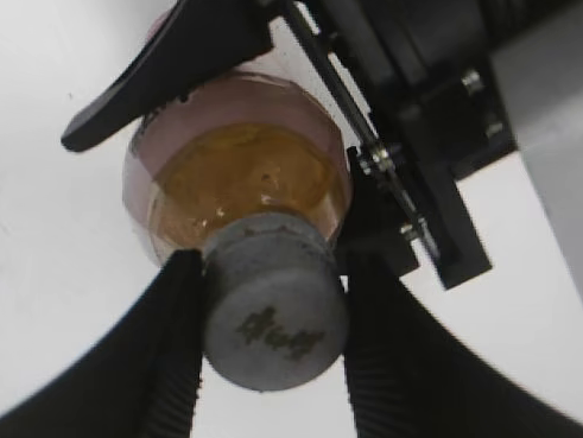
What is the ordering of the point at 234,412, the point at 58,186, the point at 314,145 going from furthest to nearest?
1. the point at 234,412
2. the point at 58,186
3. the point at 314,145

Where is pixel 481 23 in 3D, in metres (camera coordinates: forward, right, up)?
(0.129, 0.042, 0.044)

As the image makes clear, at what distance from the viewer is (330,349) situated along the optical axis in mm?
107

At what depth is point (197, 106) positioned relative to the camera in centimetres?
14.0

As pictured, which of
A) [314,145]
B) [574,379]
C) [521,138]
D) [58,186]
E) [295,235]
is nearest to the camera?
[521,138]

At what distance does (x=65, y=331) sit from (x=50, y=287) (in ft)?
0.104

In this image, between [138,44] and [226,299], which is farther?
[138,44]

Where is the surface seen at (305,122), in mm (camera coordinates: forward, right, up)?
(142, 4, 24)

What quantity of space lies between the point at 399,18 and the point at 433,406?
0.092 m

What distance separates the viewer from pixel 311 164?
138 millimetres

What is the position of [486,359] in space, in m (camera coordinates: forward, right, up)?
(0.439, 0.142, -0.102)

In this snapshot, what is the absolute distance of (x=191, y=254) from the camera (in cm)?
11.7

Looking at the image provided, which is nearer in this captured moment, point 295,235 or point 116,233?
point 295,235

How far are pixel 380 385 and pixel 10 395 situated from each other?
34.0 cm

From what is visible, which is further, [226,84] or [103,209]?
[103,209]

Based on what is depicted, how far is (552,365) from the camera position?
1.505ft

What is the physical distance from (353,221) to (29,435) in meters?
0.125

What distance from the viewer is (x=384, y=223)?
176mm

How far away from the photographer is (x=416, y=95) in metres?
0.129

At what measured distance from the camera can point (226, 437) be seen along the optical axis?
0.420 metres

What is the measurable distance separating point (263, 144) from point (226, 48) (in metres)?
0.026

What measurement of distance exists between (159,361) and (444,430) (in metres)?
0.038

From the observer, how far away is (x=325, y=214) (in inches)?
5.50
